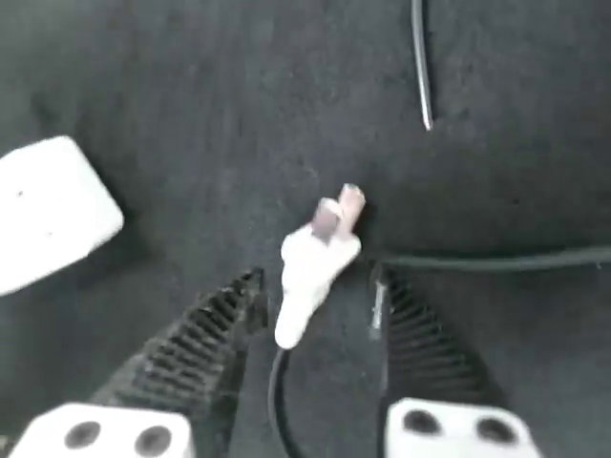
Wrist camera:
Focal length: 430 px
Q: distance camera the two-prong plug near (x=309, y=263)
Give it in cm. Answer in a sentence.
A: The depth of the two-prong plug near (x=309, y=263) is 12.2 centimeters.
Q: distance camera point (x=496, y=214)
Give it in cm. Answer in a sentence.
A: The depth of point (x=496, y=214) is 12.1 centimeters.
Q: distance camera point (x=83, y=137)
Give it in cm. Answer in a sentence.
A: The depth of point (x=83, y=137) is 12.7 centimeters.
Q: distance camera point (x=92, y=190)
Give it in cm. Answer in a sentence.
A: The depth of point (x=92, y=190) is 12.2 centimeters.
Q: distance camera point (x=264, y=399)
Give it in cm. Answer in a sentence.
A: The depth of point (x=264, y=399) is 15.5 centimeters.
Q: distance camera point (x=193, y=276)
Give it in cm. Answer in a sentence.
A: The depth of point (x=193, y=276) is 14.0 centimeters.
